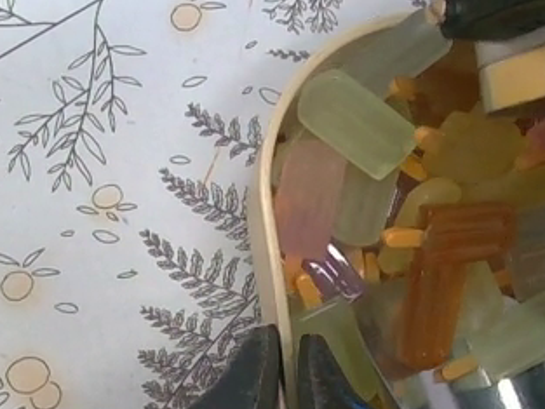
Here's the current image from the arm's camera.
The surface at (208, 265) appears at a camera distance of nineteen centimetres.
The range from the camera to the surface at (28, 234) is nineteen centimetres.
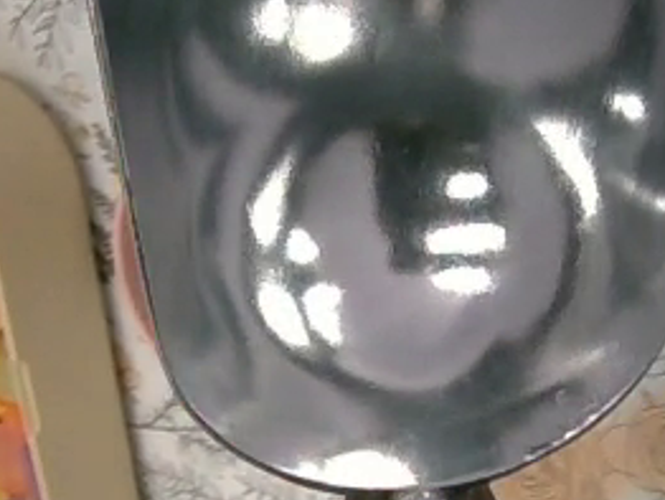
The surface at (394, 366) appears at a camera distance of ten centimetres.
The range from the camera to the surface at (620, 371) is ten centimetres.
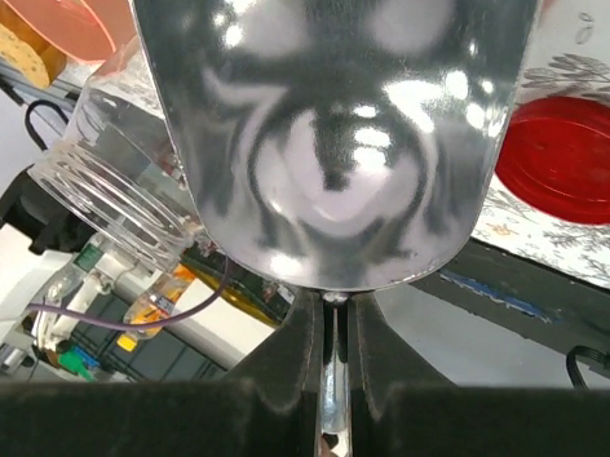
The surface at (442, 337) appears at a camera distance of fifty-four centimetres.
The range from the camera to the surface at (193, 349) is two hundred sixty-nine centimetres.
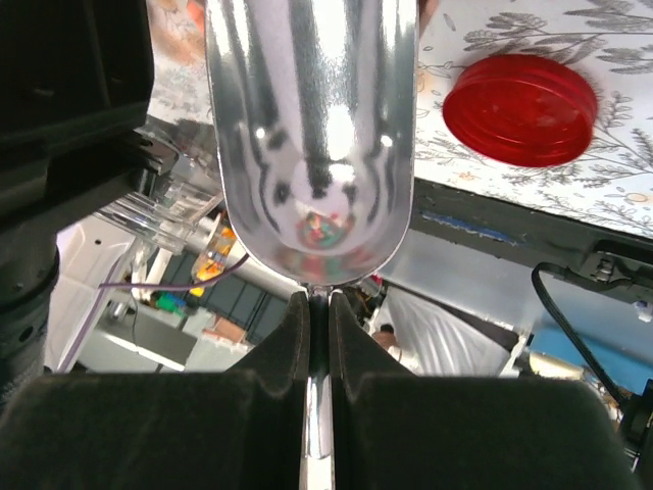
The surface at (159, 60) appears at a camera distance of thirty-two centimetres.
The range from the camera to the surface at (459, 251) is forty-four centimetres.
